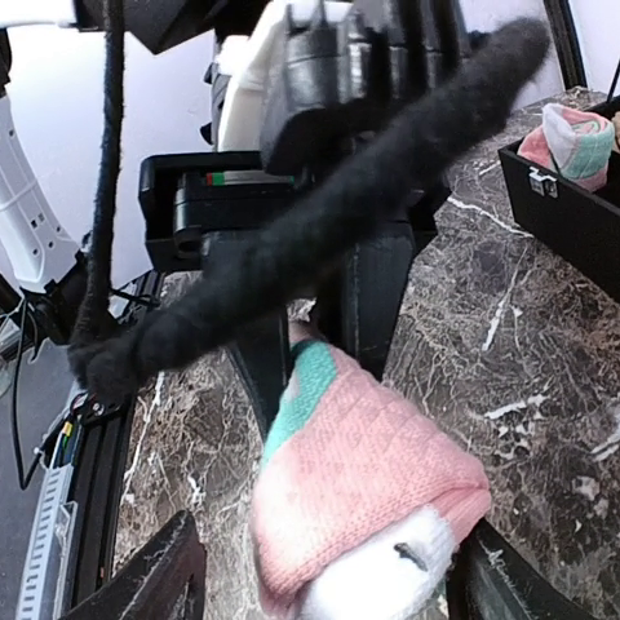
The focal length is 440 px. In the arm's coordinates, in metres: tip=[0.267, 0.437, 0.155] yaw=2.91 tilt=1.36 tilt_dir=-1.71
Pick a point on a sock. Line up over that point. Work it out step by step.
Sock: pixel (572, 142)
Spot straight below the gripper: (325, 535)
Offset right in the image ~ 0.172 m
Offset up in the image ~ 0.241 m
Image right, in the arm's axes = (cos(yaw), sin(yaw)) = (cos(2.91), sin(2.91)) = (-0.973, 0.230)
Image up, in the arm's axes = (-sin(yaw), cos(yaw)) = (-0.230, -0.973)
Move = offset right * image right + offset up * image up = 0.172 * (-0.973, 0.230) + 0.241 * (-0.230, -0.973) = (-0.223, -0.195) m
Target = tip + move = (0.267, 0.437) + (-0.223, -0.195) = (0.044, 0.242) m
Distance to move = sqrt((-0.223)**2 + (-0.195)**2) = 0.296 m
Already lined up (within 0.02 m)? 0.296 >= 0.02, so no
